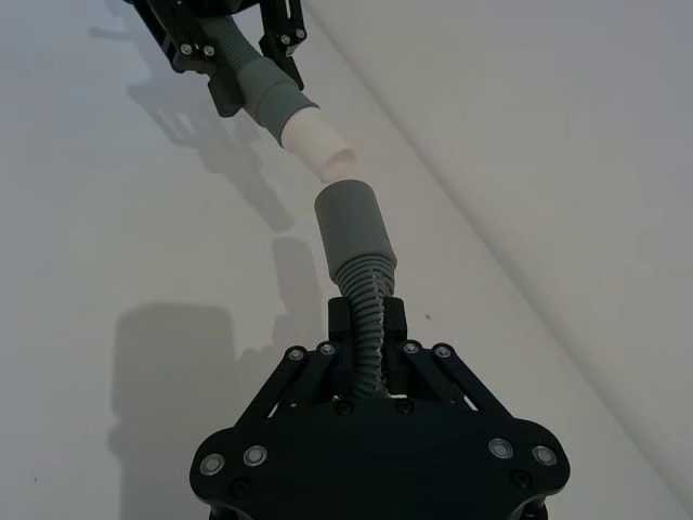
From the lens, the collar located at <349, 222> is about 7 inches away.
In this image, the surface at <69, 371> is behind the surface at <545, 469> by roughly 4 inches.
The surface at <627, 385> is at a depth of 19 inches.
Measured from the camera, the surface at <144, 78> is 14 inches away.
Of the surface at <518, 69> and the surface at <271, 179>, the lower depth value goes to the surface at <271, 179>.
